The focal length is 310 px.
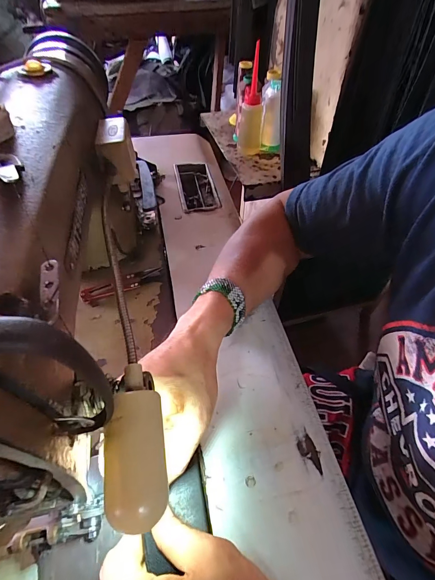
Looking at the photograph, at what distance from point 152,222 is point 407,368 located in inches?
14.38

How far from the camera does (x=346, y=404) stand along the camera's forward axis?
46.0 cm

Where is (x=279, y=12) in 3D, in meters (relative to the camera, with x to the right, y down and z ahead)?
(0.127, -0.563, 0.635)

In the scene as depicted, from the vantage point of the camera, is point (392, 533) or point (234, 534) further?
point (392, 533)

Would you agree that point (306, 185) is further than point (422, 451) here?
Yes

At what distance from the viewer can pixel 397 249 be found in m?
0.286

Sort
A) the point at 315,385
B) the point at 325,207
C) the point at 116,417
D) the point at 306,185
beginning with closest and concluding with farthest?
the point at 116,417
the point at 325,207
the point at 306,185
the point at 315,385

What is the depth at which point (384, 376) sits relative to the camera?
12.95 inches

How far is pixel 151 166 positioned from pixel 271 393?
427 millimetres

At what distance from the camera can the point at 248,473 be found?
266mm

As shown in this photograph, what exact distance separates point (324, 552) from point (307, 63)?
591 millimetres

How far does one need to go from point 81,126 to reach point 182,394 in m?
0.234

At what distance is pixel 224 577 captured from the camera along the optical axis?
6.47 inches

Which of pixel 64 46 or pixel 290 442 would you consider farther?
pixel 64 46

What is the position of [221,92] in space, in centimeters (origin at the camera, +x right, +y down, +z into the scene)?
(2.1, -98.9, 156.7)

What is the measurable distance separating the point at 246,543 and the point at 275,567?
2.4 cm

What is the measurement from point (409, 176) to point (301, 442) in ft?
0.796

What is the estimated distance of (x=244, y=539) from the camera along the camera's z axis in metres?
0.236

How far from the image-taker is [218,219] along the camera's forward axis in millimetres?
484

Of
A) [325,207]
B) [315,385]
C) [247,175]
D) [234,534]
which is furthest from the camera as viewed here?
[247,175]

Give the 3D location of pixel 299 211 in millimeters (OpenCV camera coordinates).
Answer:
(94, -90, 358)

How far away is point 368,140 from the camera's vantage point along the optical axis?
535 mm

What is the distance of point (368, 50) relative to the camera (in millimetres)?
480
